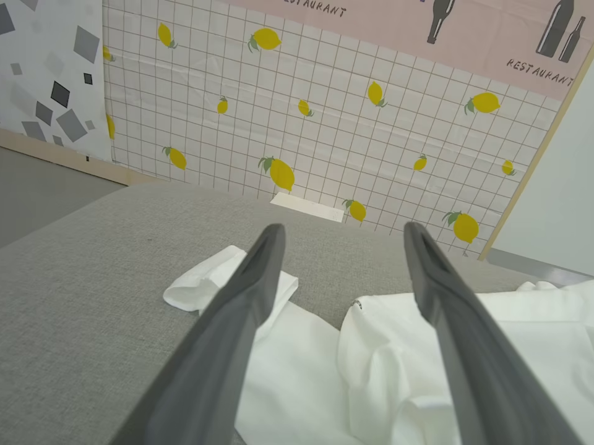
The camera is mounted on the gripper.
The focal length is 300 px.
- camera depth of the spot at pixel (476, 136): 76 cm.
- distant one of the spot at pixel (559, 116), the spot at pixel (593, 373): The spot at pixel (559, 116).
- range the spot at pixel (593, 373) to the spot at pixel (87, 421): 38 cm.
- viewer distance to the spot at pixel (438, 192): 85 cm.
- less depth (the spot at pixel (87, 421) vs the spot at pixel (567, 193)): The spot at pixel (87, 421).
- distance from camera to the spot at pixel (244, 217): 39 cm.
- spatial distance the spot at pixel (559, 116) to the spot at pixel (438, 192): 36 cm.
